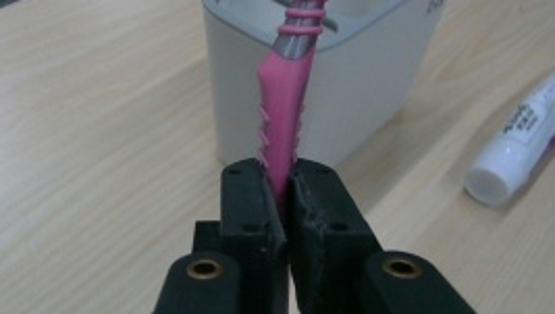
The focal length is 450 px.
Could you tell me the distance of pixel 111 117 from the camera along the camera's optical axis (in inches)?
12.48

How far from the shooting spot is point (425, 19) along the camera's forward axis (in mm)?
261

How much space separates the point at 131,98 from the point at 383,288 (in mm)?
300

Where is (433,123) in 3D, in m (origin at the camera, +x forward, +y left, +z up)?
(0.335, -0.111, 0.024)

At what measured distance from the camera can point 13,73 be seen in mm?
343

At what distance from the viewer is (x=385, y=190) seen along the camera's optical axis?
11.43 inches

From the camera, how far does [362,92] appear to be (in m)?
0.26

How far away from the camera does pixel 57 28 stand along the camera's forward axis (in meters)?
0.39

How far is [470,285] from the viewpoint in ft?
0.82

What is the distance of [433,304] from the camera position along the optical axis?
0.06m

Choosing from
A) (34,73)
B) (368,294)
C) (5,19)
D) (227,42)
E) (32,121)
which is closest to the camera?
(368,294)

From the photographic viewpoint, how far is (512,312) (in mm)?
242

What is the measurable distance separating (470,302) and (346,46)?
0.15m

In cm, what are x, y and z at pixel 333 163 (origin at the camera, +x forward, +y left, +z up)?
(29.6, -3.5, -0.4)

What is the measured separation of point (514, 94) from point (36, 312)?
1.186 ft

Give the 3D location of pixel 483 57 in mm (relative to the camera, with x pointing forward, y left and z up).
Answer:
(396, -172, 84)

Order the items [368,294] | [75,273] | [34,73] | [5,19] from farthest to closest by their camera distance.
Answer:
[5,19] > [34,73] > [75,273] > [368,294]

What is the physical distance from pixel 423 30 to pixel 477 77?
0.427 feet

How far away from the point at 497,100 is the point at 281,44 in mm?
313

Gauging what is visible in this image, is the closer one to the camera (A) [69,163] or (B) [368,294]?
(B) [368,294]

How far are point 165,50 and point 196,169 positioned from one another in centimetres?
13.5

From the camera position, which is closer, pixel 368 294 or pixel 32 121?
pixel 368 294

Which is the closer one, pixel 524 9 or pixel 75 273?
pixel 75 273
